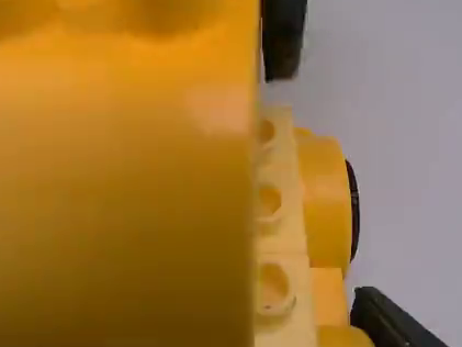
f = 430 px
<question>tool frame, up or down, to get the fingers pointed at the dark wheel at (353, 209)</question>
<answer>Up.</answer>
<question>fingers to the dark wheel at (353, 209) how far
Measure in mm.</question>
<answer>37 millimeters.</answer>
